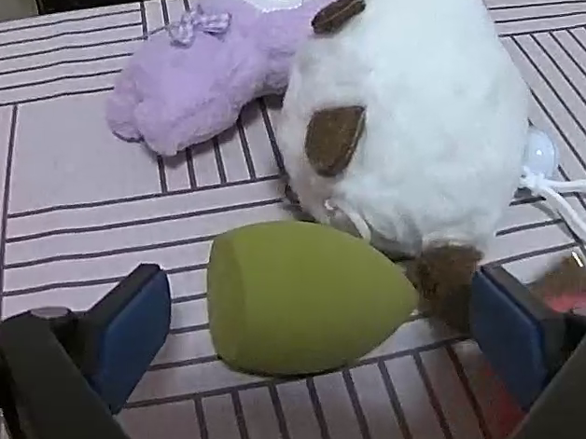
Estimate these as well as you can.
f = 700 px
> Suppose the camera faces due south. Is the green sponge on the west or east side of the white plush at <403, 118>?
east
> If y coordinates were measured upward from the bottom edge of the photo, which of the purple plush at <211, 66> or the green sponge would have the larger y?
the purple plush
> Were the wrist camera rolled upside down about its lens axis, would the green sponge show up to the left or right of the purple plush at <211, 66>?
left
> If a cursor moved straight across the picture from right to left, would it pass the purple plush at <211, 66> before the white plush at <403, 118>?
no
